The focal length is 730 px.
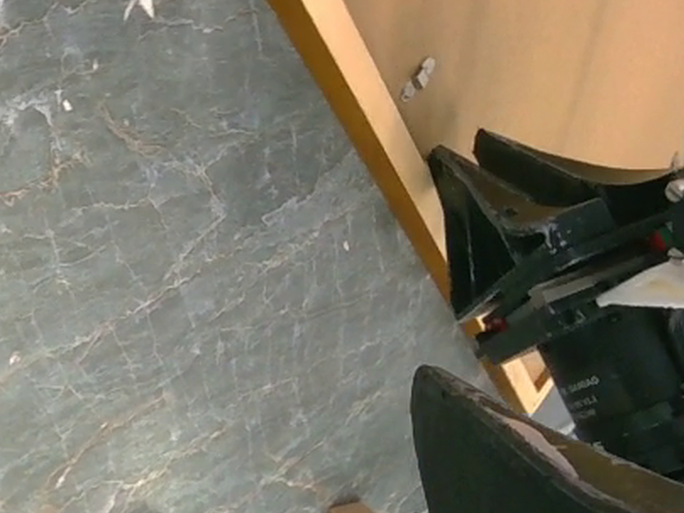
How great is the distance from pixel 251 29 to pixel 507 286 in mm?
132

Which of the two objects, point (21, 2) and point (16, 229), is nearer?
point (21, 2)

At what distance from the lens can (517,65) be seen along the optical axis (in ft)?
1.327

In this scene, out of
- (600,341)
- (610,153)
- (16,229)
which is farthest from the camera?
(610,153)

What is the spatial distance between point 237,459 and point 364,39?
0.203 m

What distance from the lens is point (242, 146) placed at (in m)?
0.286

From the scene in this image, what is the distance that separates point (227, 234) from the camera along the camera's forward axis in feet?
0.975

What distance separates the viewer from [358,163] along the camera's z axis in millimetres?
342

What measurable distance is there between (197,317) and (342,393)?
0.127m

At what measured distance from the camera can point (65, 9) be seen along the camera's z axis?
0.697ft

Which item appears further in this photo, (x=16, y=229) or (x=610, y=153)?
(x=610, y=153)

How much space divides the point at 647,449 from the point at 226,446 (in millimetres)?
178

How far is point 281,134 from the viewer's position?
30.0 cm

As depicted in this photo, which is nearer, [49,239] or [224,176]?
[49,239]

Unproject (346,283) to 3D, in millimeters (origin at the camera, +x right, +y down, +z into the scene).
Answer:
(0, 14, 369)

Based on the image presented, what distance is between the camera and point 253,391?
0.345 meters

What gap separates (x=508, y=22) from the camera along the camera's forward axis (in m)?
0.386

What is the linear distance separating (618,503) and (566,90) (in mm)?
396

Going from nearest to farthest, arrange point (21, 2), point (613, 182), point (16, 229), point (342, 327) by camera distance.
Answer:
point (21, 2) < point (16, 229) < point (613, 182) < point (342, 327)

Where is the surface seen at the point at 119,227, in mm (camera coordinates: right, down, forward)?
(-80, -11, 255)

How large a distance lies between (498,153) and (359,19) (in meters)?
0.088

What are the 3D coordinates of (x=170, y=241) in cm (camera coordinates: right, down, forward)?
(-6.6, -0.6, 27.5)

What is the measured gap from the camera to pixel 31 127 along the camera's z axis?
217 millimetres
